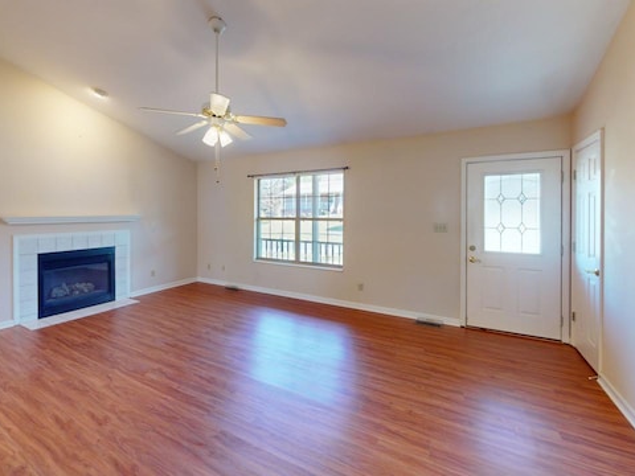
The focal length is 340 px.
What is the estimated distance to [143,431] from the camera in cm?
214

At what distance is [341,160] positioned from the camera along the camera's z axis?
5271 mm

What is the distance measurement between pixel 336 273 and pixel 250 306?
1432mm

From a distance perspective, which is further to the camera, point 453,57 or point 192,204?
point 192,204

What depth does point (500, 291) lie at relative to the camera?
432cm

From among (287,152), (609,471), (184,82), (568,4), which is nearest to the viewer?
(609,471)

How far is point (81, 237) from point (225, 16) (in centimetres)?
381

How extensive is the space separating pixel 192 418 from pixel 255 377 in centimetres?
72

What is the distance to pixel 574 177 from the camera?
3823mm

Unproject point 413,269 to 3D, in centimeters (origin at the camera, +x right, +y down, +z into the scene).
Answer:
(129, 43, 481)

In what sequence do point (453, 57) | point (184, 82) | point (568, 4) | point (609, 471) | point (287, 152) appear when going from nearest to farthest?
point (609, 471), point (568, 4), point (453, 57), point (184, 82), point (287, 152)

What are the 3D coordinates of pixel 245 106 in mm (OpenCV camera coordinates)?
(-920, -1652, 4228)

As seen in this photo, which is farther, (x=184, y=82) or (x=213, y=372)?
(x=184, y=82)

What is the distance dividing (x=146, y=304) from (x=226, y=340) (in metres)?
2.11

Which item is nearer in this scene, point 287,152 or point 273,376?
point 273,376

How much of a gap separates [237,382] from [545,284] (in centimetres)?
353

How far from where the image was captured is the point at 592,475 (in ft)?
6.56

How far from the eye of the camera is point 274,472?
186 cm

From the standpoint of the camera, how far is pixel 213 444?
2061mm

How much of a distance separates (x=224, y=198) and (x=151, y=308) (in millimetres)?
2505

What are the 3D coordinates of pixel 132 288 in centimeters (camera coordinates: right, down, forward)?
(-315, 87, 555)

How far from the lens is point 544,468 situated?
6.67ft

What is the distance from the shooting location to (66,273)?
467 centimetres
